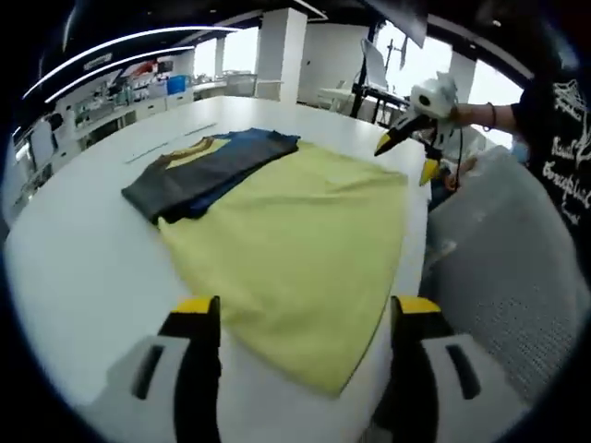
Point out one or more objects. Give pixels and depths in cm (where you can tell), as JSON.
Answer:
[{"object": "folded garment", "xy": [209, 167], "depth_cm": 28.6}, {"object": "white table", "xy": [83, 268]}, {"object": "pillar", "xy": [282, 51], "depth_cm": 301.0}, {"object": "pale yellow template cloth", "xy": [304, 249], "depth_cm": 19.4}, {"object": "grey padded chair", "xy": [517, 268]}]

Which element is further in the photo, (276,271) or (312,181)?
(312,181)

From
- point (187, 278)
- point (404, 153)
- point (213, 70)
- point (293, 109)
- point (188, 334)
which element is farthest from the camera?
point (213, 70)

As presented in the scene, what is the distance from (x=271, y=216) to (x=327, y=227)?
0.213 feet

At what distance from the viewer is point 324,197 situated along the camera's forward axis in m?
0.26

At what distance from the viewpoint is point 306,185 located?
276 mm

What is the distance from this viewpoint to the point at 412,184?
335 mm

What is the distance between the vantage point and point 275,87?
3.33 meters

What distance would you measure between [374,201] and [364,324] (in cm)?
18.0

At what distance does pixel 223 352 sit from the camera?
0.11 m

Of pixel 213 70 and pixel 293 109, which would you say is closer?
pixel 293 109

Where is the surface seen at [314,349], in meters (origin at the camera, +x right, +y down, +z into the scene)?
(0.008, 0.099, 0.122)

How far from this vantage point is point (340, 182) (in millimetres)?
297

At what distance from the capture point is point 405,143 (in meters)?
0.56

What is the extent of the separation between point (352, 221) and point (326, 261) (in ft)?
0.24

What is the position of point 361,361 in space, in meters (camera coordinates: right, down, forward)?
(0.045, 0.111, 0.115)

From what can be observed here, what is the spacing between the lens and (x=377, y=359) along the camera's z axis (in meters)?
0.12

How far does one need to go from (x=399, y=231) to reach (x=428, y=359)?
20.1 centimetres
